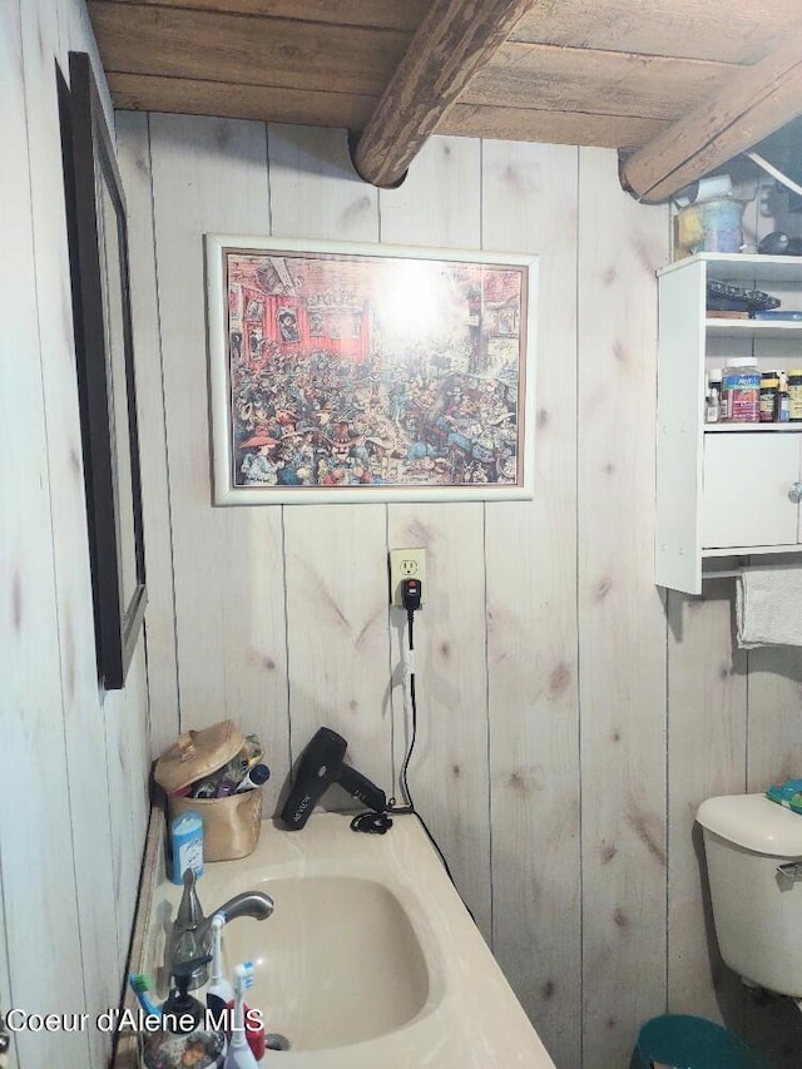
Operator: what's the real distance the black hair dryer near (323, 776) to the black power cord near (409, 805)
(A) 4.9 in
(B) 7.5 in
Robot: B
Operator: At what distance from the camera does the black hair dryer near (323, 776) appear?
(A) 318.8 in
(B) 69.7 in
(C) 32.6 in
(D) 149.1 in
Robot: B
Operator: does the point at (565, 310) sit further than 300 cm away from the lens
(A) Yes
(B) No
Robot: B
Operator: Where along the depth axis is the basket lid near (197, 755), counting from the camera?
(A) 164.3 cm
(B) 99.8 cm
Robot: A
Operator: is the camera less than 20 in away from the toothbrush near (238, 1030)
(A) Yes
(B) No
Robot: B
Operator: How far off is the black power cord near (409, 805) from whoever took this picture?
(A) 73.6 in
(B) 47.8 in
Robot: A
